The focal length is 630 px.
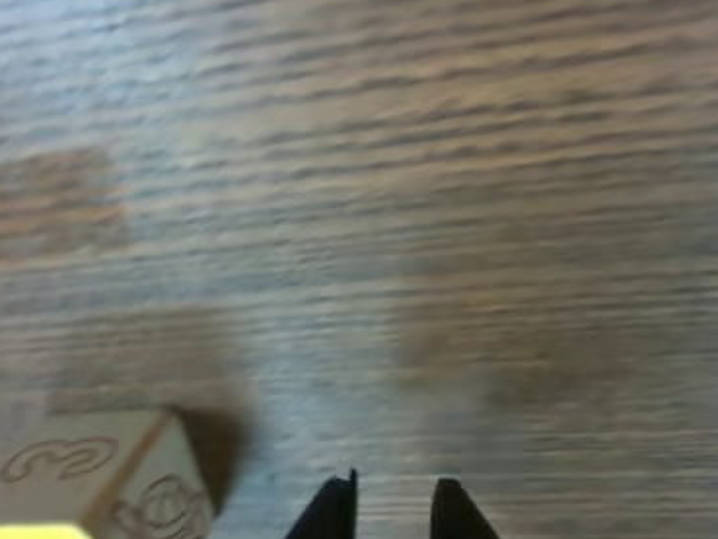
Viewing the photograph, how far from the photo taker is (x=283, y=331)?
0.11 metres

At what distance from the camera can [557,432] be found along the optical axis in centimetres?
10.5

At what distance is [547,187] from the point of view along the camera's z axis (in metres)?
0.09

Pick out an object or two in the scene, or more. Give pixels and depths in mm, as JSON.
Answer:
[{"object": "yellow cube", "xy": [69, 524], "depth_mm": 94}]

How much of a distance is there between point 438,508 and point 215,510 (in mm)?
64

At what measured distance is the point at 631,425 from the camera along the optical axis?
0.10m

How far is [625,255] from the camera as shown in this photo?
0.298 ft

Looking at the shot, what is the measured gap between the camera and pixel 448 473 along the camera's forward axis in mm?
113

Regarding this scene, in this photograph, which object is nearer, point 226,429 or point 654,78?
point 654,78

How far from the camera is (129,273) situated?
0.11m

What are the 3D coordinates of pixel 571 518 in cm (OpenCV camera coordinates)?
(3.9, 4.5, 11.2)

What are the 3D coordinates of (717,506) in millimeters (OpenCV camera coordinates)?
(62, 41, 105)

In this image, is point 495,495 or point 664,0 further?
point 495,495

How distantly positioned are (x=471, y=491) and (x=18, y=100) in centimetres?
10.0

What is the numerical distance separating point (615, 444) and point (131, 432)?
8.4 cm

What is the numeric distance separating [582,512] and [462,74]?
79mm

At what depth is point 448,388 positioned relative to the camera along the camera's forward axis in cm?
10.6
